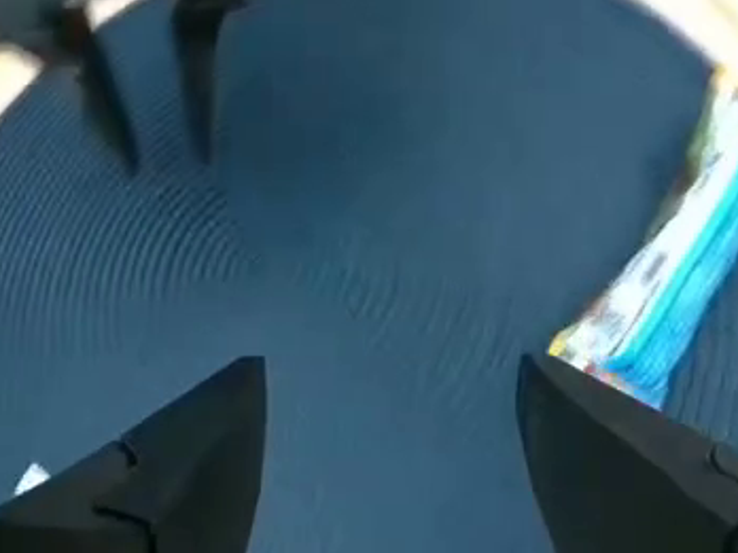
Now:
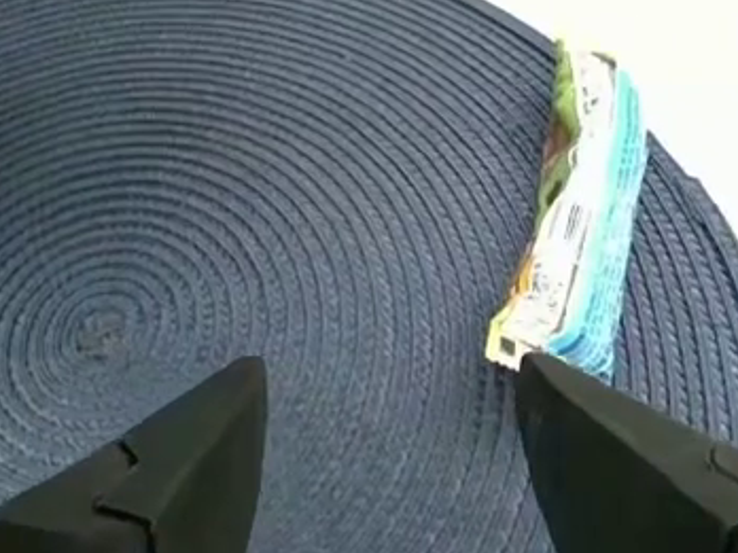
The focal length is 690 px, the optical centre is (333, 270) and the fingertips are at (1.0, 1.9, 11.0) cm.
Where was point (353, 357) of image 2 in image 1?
[452, 336]
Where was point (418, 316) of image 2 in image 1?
[515, 313]
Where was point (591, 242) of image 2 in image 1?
[665, 287]
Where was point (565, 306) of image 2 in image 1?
[624, 335]
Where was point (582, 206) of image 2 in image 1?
[667, 254]
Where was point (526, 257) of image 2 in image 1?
[605, 287]
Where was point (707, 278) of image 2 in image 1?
out of view
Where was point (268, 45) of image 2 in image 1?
[472, 48]
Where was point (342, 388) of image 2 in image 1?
[435, 362]
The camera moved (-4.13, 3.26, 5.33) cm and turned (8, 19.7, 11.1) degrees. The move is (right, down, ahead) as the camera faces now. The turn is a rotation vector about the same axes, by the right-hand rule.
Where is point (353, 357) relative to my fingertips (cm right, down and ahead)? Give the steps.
Same point in image 1: (452, 336)
Lens distortion: small
Without the rotation = (452, 336) rotated by (-8, -19.7, -11.1) degrees = (234, 434)
Shift in x = 234 - 353 = -119 px
Pixels from centre = 234 - 333 = -99 px
Depth = (focal length * move right - pixels from centre * move ahead) / shift = (690 * (-4.13) - (-99) * 5.33) / (-119) = (-2849.7 - (-527.67)) / (-119) = -2322.03 / (-119) = 19.5 cm
Right of the camera = (x - centre x) * depth / focal length = (353 - 333) * 19.5 / 690 = 0.6 cm
Down from the camera = (y - centre y) * depth / focal length = (357 - 270) * 19.5 / 690 = 2.5 cm
From the fingertips = (right, down, depth) - fingertips = (0.6, 2.5, 19.5) - (1.0, 1.9, 11.0) = (-0.4, 0.6, 8.5) cm
Between the fingers? no
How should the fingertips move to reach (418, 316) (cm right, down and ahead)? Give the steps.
Same point in image 1: (515, 313)
Lens distortion: small
Without the rotation = (515, 313) rotated by (-8, -19.7, -11.1) degrees = (290, 396)
Shift in x = 290 - 418 = -128 px
Pixels from centre = 290 - 333 = -43 px
Depth = (focal length * move right - pixels from centre * move ahead) / shift = (690 * (-4.13) - (-43) * 5.33) / (-128) = (-2849.7 - (-229.19)) / (-128) = -2620.51 / (-128) = 20.5 cm
Right of the camera = (x - centre x) * depth / focal length = (418 - 333) * 20.5 / 690 = 2.5 cm
Down from the camera = (y - centre y) * depth / focal length = (316 - 270) * 20.5 / 690 = 1.4 cm
From the fingertips = (right, down, depth) - fingertips = (2.5, 1.4, 20.5) - (1.0, 1.9, 11.0) = (1.5, -0.5, 9.5) cm
Between the fingers? no
